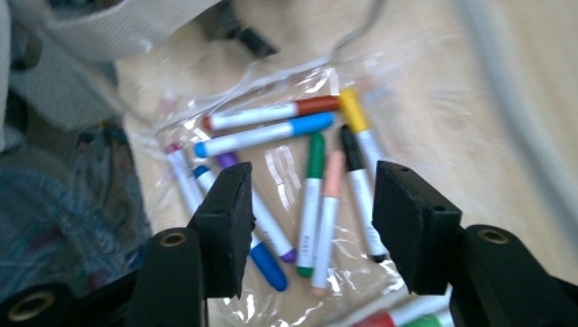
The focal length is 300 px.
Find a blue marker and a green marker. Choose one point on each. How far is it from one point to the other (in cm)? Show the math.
Blue marker: pixel (300, 126), depth: about 28.3 cm
Green marker: pixel (314, 181), depth: about 27.6 cm
Offset across the image: about 5.4 cm
Depth offset = 28.3 - 27.6 = 0.7 cm
Distance = sqrt(offset across the image^2 + depth offset^2) = sqrt(5.4^2 + 0.7^2) = 5.4 cm
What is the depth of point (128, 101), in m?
0.289
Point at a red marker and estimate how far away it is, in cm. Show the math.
Location: (235, 119)
Opposite edges: (203, 123), (336, 101)
Apparent size = sqrt((336 - 203)^2 + (123 - 101)^2) = 135 px
Actual size: about 13.1 cm
Distance = focal length * actual size / apparent size = 300 * 13.1 / 135 = 29.1 cm
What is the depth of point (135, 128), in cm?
28.5
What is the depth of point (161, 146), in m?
0.284
